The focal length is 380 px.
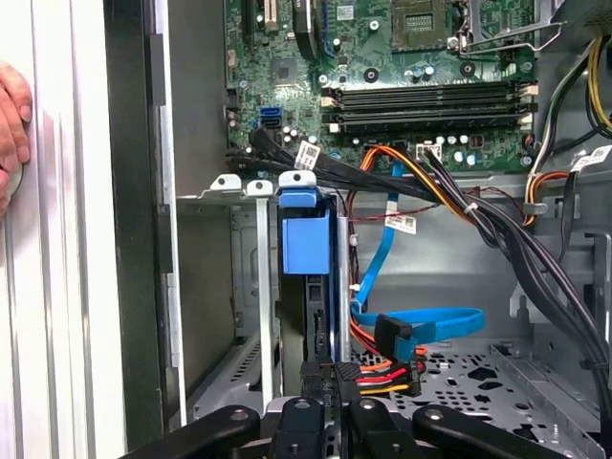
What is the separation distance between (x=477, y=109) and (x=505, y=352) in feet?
0.656

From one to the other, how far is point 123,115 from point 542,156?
0.289 metres

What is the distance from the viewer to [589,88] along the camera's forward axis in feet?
0.882

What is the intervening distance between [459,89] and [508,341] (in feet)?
0.701

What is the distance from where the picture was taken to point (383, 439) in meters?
0.092

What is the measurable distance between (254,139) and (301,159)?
5.1cm

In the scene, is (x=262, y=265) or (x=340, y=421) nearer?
(x=340, y=421)

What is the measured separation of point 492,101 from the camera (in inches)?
11.53

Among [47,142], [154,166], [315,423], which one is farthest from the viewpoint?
[47,142]

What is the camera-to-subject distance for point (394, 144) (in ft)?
0.942

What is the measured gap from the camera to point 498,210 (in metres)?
0.249

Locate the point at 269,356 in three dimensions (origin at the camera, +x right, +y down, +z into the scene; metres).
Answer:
(-0.017, 0.061, 0.188)

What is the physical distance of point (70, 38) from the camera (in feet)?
1.177

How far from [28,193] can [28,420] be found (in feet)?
0.761

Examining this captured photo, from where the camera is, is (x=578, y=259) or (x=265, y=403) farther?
(x=578, y=259)

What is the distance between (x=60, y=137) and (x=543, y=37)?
0.428 m

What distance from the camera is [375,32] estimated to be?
306 mm

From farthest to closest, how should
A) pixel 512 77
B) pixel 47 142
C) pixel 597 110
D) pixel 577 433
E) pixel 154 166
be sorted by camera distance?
pixel 47 142
pixel 512 77
pixel 597 110
pixel 577 433
pixel 154 166

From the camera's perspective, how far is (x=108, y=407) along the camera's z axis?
0.374 meters

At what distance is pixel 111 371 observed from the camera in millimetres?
371

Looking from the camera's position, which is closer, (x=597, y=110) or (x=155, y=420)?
(x=155, y=420)

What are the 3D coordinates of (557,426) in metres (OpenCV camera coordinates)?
(0.141, 0.107, 0.208)

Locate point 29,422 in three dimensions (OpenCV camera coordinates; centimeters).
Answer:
(-28.2, 19.4, 38.5)
